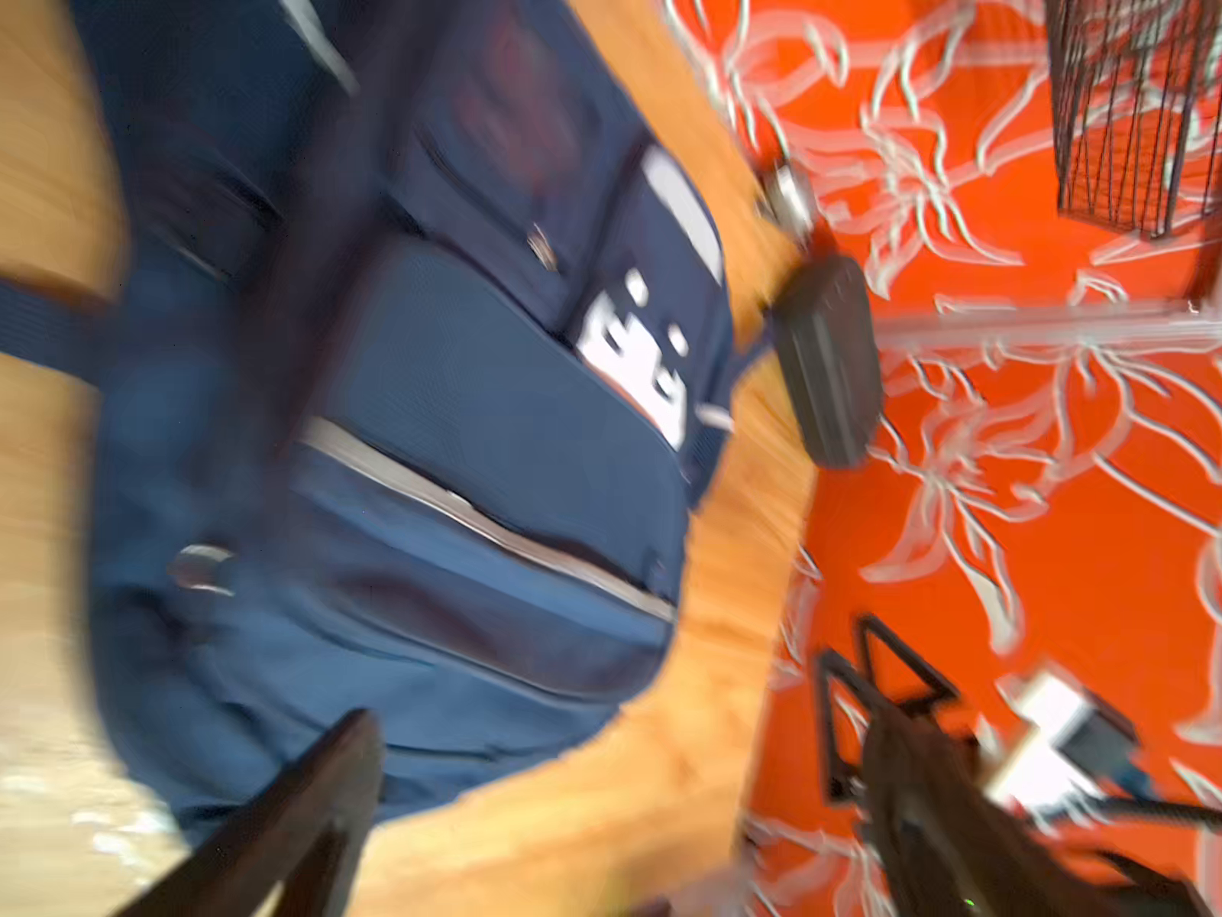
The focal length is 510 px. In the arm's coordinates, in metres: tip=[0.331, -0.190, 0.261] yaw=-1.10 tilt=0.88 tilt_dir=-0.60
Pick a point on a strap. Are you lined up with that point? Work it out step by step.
Strap: pixel (43, 319)
Spot straight below the gripper: (339, 571)
Error right in the picture ≈ -0.067 m
Error up in the picture ≈ 0.087 m
Picture right, in the arm's axes = (cos(yaw), sin(yaw)) = (cos(-1.10), sin(-1.10)) = (0.454, -0.891)
Picture up, in the arm's axes = (-sin(yaw), cos(yaw)) = (0.891, 0.454)
Move = error right * picture right + error up * picture up = -0.067 * (0.454, -0.891) + 0.087 * (0.891, 0.454) = (0.047, 0.099) m
New position = tip + move = (0.331, -0.190) + (0.047, 0.099) = (0.378, -0.091) m
Length of the move = sqrt(0.047^2 + 0.099^2) = 0.110 m
Lined up (within 0.02 m)? 0.110 >= 0.02, so no
